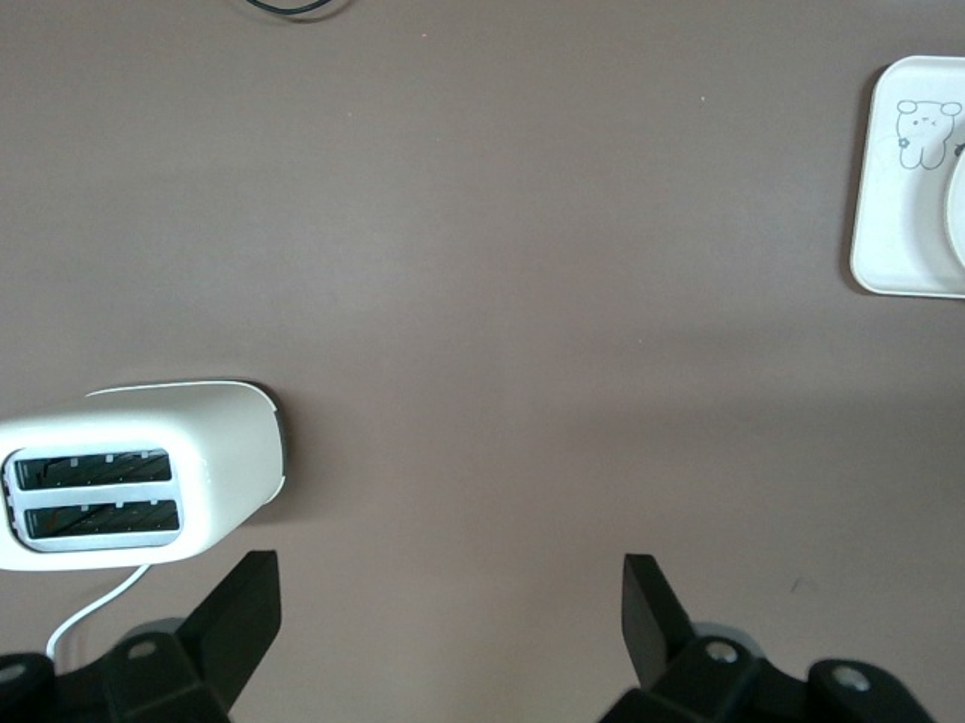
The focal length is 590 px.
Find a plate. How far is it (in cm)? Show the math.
Pixel: (906, 225)
Edges: (907, 57), (907, 294)
Apparent size = 294 - 57 = 237 px
Physical size: about 22.2 cm
Distance = focal length * physical size / apparent size = 590 * 22.2 / 237 = 55.3 cm
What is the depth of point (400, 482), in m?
0.62
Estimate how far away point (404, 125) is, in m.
0.58
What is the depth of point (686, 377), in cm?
59.8
